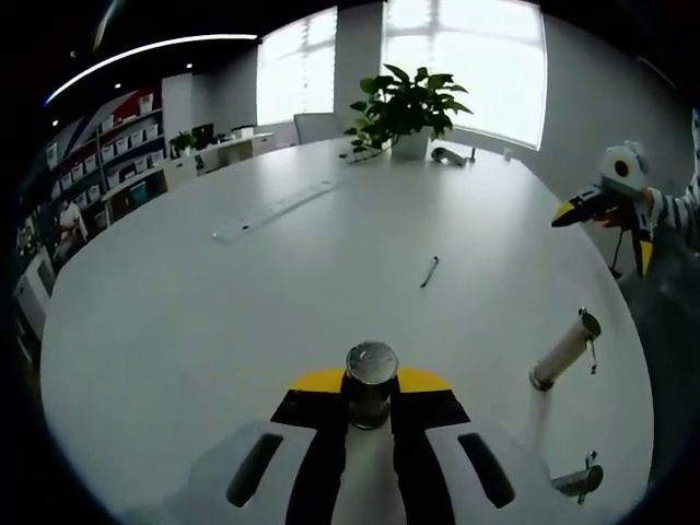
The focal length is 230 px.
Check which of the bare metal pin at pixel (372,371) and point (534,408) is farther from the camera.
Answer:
point (534,408)
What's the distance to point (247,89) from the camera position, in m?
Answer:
2.795 m
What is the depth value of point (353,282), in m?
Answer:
0.219 m
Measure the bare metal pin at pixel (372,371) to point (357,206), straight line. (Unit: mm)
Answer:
318 mm
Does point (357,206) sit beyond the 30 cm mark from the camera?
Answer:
yes
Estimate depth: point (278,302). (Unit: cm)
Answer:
19.4 cm
